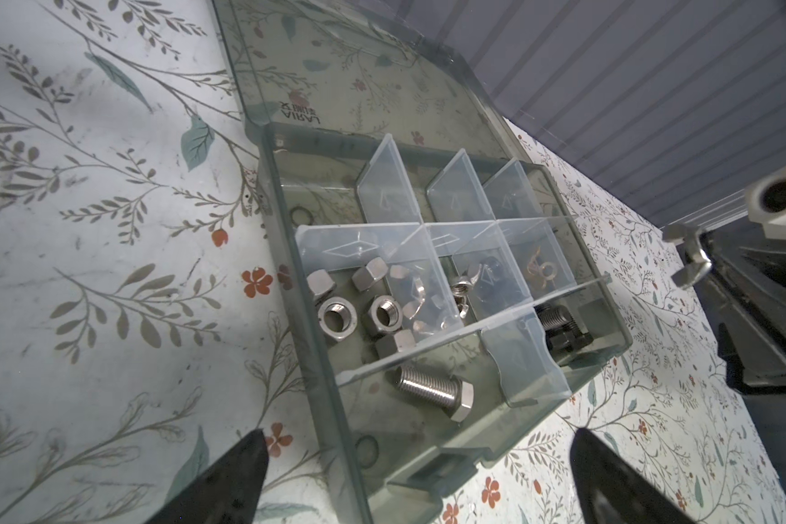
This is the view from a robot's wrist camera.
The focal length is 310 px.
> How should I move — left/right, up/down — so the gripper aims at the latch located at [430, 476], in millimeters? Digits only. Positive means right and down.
(6, 68)
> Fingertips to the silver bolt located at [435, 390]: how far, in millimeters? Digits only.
97
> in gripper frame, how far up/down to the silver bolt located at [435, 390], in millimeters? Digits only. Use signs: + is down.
59
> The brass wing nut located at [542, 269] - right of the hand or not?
Yep.
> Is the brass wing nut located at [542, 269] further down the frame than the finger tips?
Nope.
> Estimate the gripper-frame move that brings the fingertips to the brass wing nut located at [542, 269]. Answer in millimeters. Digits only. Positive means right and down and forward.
(115, 38, 190)
